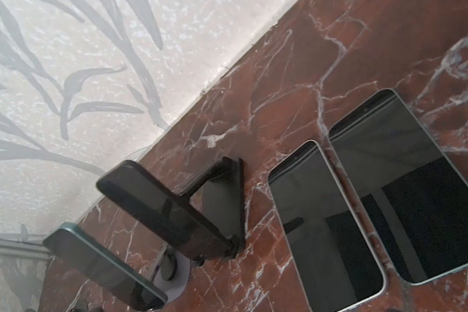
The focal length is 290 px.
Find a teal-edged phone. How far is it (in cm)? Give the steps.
Location: (104, 268)
Edges: (54, 231), (155, 308)
Size in pixels = sqrt((155 - 54)^2 + (308 - 231)^2) = 127 px
Real size: about 14.4 cm
Distance from the camera = focal length * real size / size in pixels = 290 * 14.4 / 127 = 32.9 cm
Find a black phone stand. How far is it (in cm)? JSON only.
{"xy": [221, 203], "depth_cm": 37.6}
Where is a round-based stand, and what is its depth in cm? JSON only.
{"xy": [174, 275], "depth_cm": 40.3}
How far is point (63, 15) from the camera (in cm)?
42.1
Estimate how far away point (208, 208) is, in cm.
39.3
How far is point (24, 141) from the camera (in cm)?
57.7
